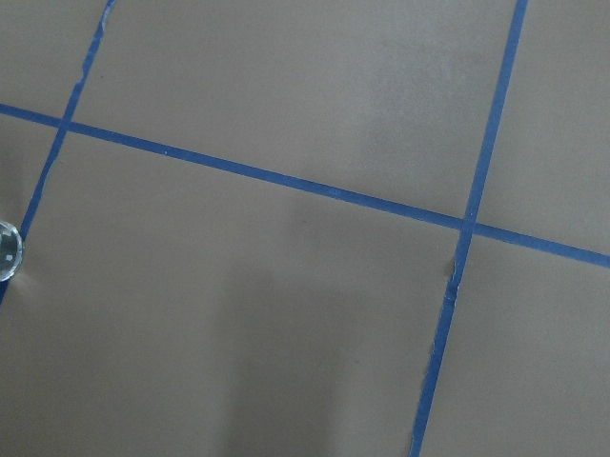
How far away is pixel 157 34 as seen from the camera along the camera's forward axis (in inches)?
17.67

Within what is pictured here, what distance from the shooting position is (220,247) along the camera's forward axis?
40.7 cm

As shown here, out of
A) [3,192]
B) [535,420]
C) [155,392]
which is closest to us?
[535,420]

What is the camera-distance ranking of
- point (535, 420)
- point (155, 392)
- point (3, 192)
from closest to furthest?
point (535, 420)
point (155, 392)
point (3, 192)

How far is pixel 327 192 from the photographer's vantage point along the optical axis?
1.331ft

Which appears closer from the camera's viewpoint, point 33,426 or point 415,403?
point 415,403

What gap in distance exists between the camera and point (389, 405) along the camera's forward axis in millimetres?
371

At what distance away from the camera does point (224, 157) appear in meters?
0.420

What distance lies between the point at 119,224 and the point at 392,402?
0.296 meters

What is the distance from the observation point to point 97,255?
0.416m

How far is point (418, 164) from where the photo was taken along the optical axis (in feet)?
1.318

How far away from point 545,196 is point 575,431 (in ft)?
0.641

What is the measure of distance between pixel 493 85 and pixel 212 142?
0.881ft

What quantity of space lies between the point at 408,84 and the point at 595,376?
298 mm

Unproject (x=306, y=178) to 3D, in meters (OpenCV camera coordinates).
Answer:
(0.000, -0.045, 0.410)

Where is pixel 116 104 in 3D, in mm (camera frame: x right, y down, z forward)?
(-189, -123, 440)

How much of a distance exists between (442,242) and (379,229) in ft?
0.183

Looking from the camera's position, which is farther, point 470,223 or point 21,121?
point 21,121

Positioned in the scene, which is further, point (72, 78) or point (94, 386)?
point (72, 78)

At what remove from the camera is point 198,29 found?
44.5 centimetres

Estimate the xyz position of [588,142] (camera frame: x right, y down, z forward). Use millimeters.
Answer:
(251, -75, 391)

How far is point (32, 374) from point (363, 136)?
376 mm

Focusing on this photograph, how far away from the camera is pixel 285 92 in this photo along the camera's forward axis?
0.425 m
